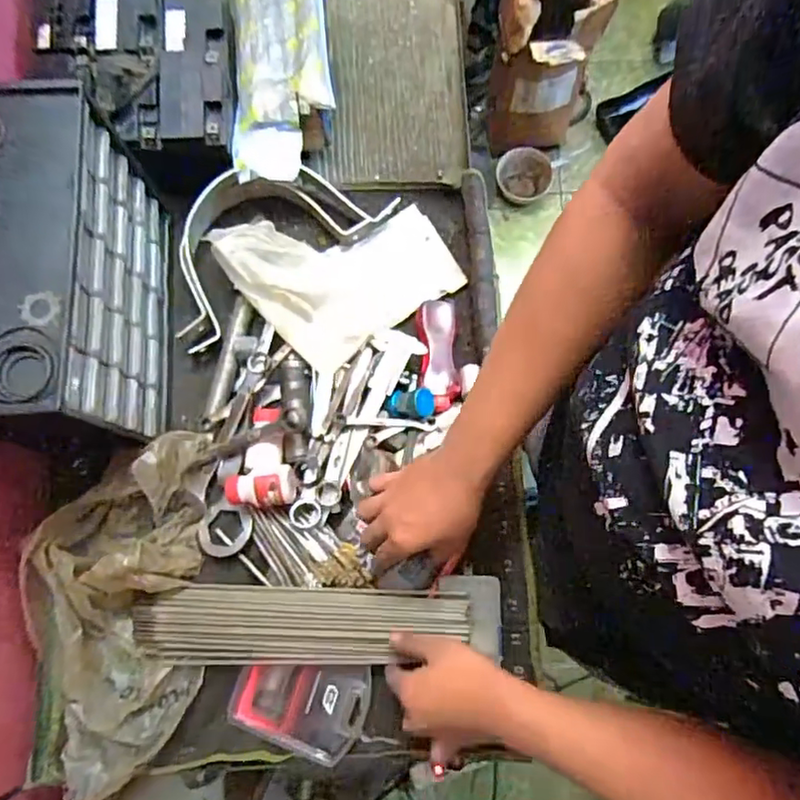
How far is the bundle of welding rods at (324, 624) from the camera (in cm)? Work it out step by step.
Endpoints: (133, 624), (472, 624)
Actual size: about 34.7 cm
Size in the image = 472 - 133 = 339 px
Focal length: about 590 px
Distance from the camera = focal length * actual size / size in the image = 590 * 34.7 / 339 = 60.4 cm
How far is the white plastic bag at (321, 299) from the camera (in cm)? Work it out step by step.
Endpoints: (255, 310), (415, 204)
Actual size: about 22.1 cm
Size in the image = sqrt((415 - 255)^2 + (310 - 204)^2) = 192 px
Distance from the camera = focal length * actual size / size in the image = 590 * 22.1 / 192 = 67.9 cm
